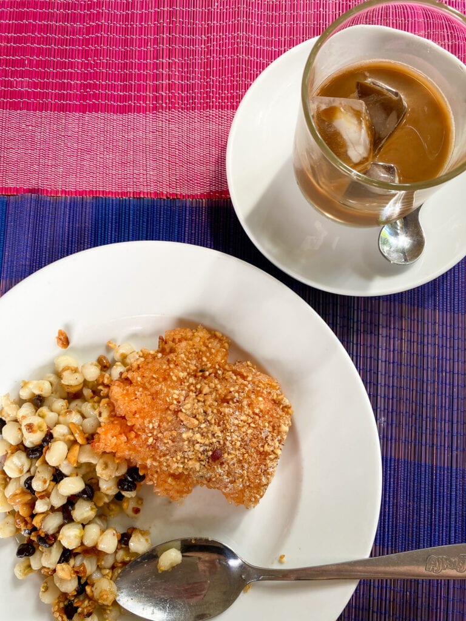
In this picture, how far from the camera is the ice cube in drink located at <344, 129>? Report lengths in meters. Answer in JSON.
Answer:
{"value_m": 0.349}
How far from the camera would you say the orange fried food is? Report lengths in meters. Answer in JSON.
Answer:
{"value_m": 0.389}
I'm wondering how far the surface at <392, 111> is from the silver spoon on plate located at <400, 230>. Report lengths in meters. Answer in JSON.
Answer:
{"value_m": 0.062}
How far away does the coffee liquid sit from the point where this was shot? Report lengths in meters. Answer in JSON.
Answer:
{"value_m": 0.365}
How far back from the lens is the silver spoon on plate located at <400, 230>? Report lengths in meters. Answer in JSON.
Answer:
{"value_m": 0.396}
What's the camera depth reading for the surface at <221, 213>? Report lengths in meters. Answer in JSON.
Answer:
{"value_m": 0.435}
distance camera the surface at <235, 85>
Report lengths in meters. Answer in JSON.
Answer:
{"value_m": 0.442}
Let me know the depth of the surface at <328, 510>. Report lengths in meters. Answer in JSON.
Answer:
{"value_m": 0.398}
